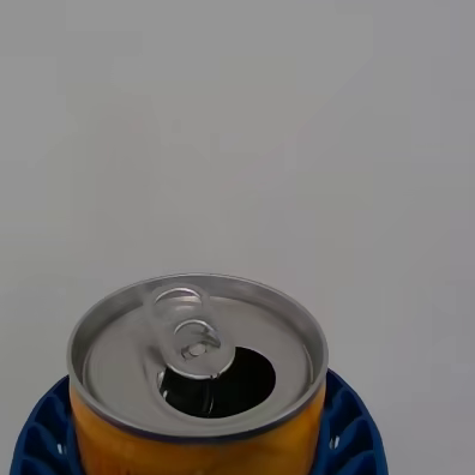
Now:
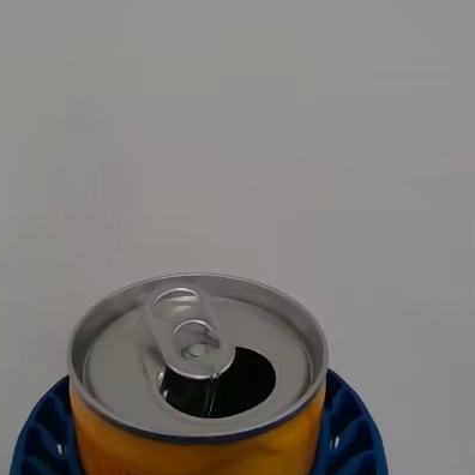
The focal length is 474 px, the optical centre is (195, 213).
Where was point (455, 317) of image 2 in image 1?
[458, 289]
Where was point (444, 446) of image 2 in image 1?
[459, 388]
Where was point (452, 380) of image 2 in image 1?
[461, 337]
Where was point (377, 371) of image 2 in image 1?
[401, 330]
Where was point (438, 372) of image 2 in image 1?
[448, 330]
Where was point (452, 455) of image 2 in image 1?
[467, 395]
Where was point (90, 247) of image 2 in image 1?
[202, 254]
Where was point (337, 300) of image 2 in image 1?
[368, 281]
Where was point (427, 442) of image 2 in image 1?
[445, 384]
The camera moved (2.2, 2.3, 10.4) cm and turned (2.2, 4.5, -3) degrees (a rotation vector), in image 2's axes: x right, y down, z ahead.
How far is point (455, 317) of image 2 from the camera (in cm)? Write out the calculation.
In image 1: (458, 289)
Lens distortion: small
With the camera's turn undone = (458, 289) rotated by (-2.2, -4.5, 3) degrees = (408, 317)
Shift in x = 408 - 455 = -47 px
Pixels from centre = 408 - 195 = 213 px
Depth = (focal length · move right - pixels from centre · move ahead) / shift = (474 · 2.2 - 213 · 10.4) / (-47) = (1042.8 - 2215.2) / (-47) = -1172.4 / (-47) = 24.9 cm
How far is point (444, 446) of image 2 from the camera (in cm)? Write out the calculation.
In image 1: (459, 388)
Lens distortion: small
With the camera's turn undone = (459, 388) rotated by (-2.2, -4.5, 3) degrees = (406, 414)
Shift in x = 406 - 444 = -38 px
Pixels from centre = 406 - 195 = 211 px
Depth = (focal length · move right - pixels from centre · move ahead) / shift = (474 · 2.2 - 211 · 10.4) / (-38) = (1042.8 - 2194.4) / (-38) = -1151.6 / (-38) = 30.3 cm
